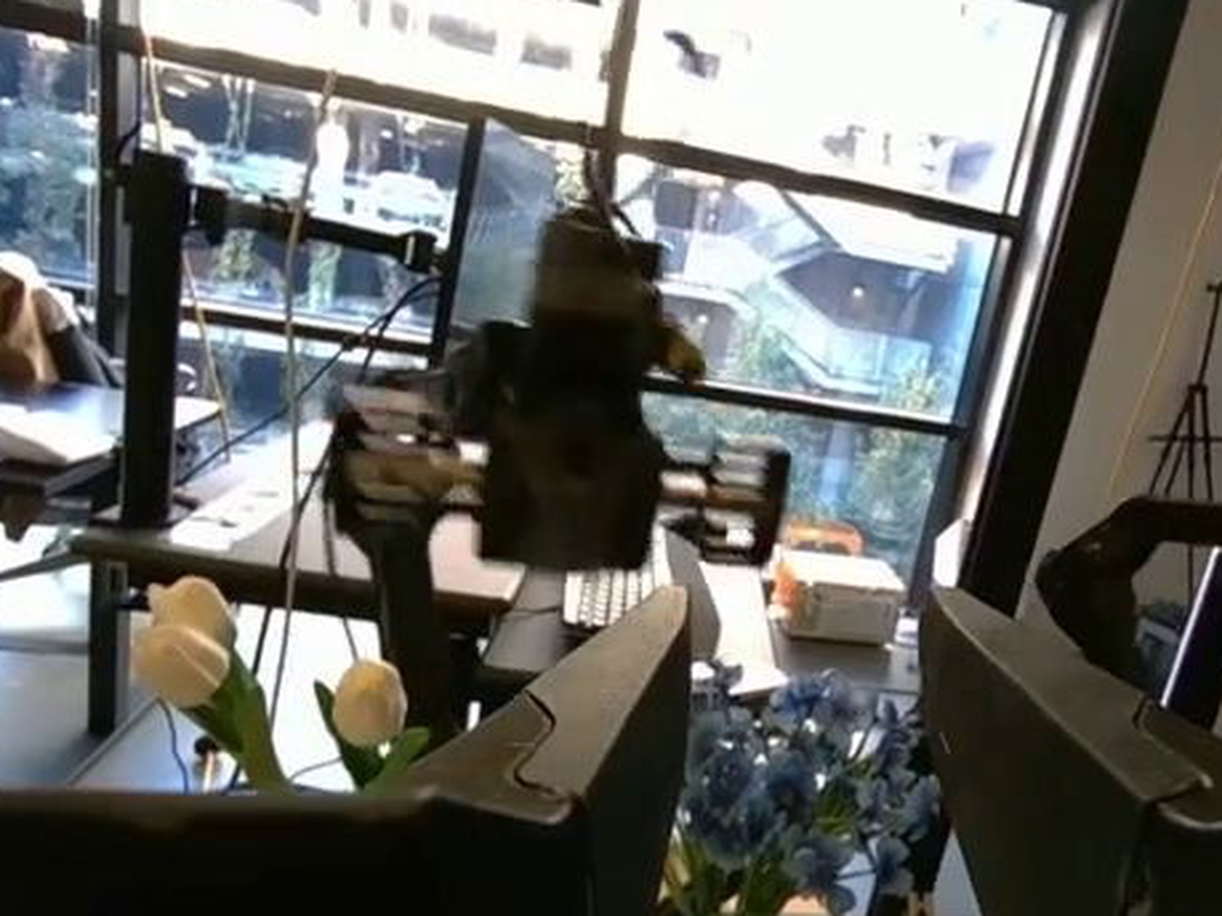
open gripper how much for the white tulip at pixel <368, 714>?
(A) 0.020 m (B) 0.032 m
Answer:
B
How far is the white bud at pixel <185, 603> from me, looking through this camera?
(A) 0.712 m (B) 0.435 m (C) 1.914 m (D) 1.168 m
Answer:
B
